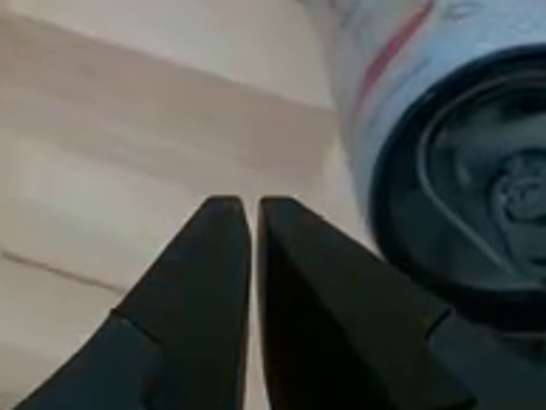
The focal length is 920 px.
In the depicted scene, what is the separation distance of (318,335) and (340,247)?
1.5cm

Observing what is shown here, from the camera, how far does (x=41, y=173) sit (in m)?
0.327

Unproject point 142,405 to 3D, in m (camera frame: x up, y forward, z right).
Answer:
(-0.013, 0.062, -0.009)

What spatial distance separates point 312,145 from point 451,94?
171mm

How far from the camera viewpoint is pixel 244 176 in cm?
32.8

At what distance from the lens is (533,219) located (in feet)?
0.529

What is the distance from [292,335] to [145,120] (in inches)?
9.31

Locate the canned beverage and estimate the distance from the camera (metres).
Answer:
(499,123), 0.156 metres

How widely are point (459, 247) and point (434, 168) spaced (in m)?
0.015

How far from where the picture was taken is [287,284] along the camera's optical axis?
8.8 centimetres

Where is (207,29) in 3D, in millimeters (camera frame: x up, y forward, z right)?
(58, 301, -22)

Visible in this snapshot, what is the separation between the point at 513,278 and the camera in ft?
0.533

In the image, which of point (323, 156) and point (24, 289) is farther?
point (24, 289)

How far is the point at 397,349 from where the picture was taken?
0.071 m

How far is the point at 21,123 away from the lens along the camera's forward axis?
0.316m

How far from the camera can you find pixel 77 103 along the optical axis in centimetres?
31.3

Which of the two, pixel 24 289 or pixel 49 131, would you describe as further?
pixel 24 289

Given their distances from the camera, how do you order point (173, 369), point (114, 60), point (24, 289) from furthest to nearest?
point (24, 289), point (114, 60), point (173, 369)
